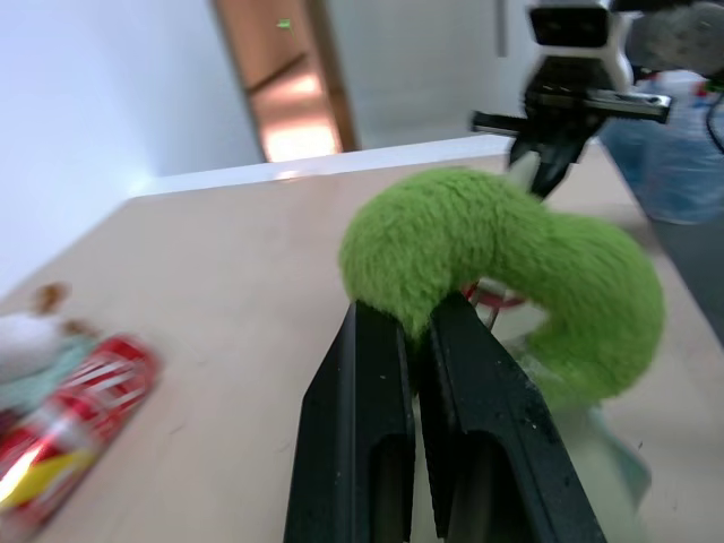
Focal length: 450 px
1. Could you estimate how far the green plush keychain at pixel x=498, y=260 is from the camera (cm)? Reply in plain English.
In camera coordinates, the green plush keychain at pixel x=498, y=260 has a depth of 8.2 centimeters.
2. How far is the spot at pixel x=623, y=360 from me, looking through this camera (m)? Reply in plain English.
In camera coordinates, the spot at pixel x=623, y=360 has a depth of 0.081 meters.
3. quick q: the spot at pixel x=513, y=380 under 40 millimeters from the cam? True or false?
False
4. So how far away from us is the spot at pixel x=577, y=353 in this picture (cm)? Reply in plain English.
The spot at pixel x=577, y=353 appears at a camera distance of 8.5 centimeters.
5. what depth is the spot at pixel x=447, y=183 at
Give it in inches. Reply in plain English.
The spot at pixel x=447, y=183 is at a depth of 3.2 inches.
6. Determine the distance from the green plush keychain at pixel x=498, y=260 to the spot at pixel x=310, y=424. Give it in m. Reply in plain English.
The direct distance between the green plush keychain at pixel x=498, y=260 and the spot at pixel x=310, y=424 works out to 0.044 meters.
